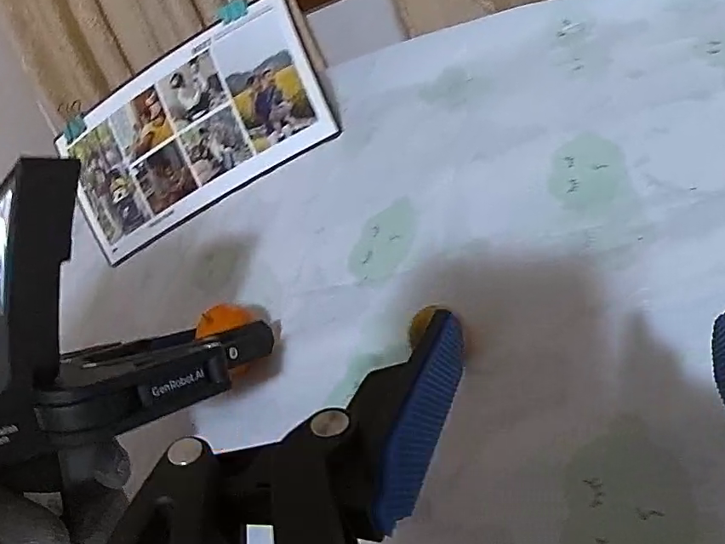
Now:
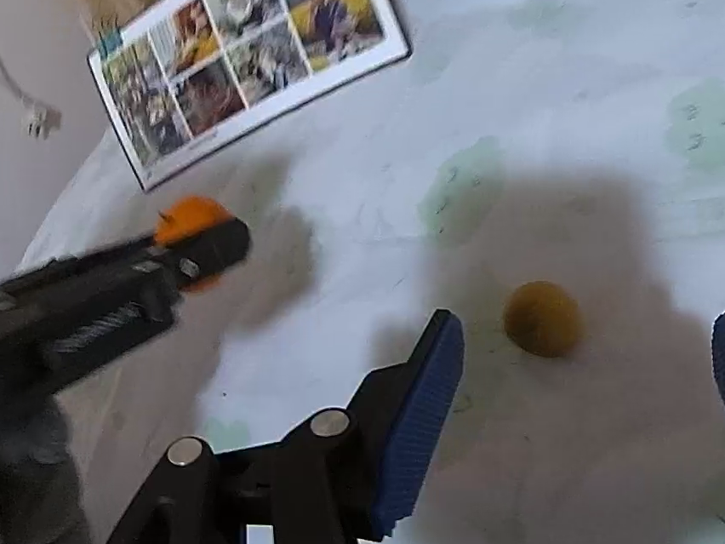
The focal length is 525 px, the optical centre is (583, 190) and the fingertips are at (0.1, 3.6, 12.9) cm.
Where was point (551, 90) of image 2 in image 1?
[456, 153]
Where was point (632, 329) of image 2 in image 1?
[516, 341]
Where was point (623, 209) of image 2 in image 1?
[509, 246]
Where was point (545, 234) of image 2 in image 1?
[446, 272]
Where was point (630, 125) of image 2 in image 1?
[519, 176]
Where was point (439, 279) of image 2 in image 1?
[363, 317]
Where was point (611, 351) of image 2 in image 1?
[498, 360]
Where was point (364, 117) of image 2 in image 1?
[301, 190]
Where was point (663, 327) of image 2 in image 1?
[540, 337]
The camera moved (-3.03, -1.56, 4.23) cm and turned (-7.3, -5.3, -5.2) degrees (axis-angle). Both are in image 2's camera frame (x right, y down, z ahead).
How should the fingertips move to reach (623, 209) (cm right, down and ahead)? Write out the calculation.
In image 1: (509, 246)
Lens distortion: small
Corrected for the turn = (509, 246) rotated by (7.3, 5.3, 5.2) degrees = (557, 174)
Parallax in x = 557 − 623 = -66 px
Pixels from centre = 557 − 583 = -26 px
Depth = (focal length × move right − pixels from centre × move ahead) / parallax = (525 × (-3.03) − (-26) × 4.23) / (-66) = (-1590.75 − (-109.98)) / (-66) = -1480.77 / (-66) = 22.4 cm
Right of the camera = (x − centre x) × depth / focal length = (623 − 583) × 22.4 / 525 = 1.7 cm
Down from the camera = (y − centre y) × depth / focal length = (209 − 190) × 22.4 / 525 = 0.8 cm
From the fingertips = (right, down, depth) − fingertips = (1.7, 0.8, 22.4) − (0.1, 3.6, 12.9) = (1.6, -2.8, 9.5) cm
If I closed now, would that point be between the fingertips? no
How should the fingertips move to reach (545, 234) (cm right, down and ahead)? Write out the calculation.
In image 1: (446, 272)
Lens distortion: too large to triangulate
Estimated depth ≈ 22.0 cm
Right of the camera = (x − centre x) × depth / focal length = (545 − 583) × 22.0 / 525 = -1.6 cm
Down from the camera = (y − centre y) × depth / focal length = (234 − 190) × 22.0 / 525 = 1.8 cm
From the fingertips = (right, down, depth) − fingertips = (-1.6, 1.8, 22.0) − (0.1, 3.6, 12.9) = (-1.7, -1.8, 9.1) cm
If I closed now, would that point be between the fingertips? no
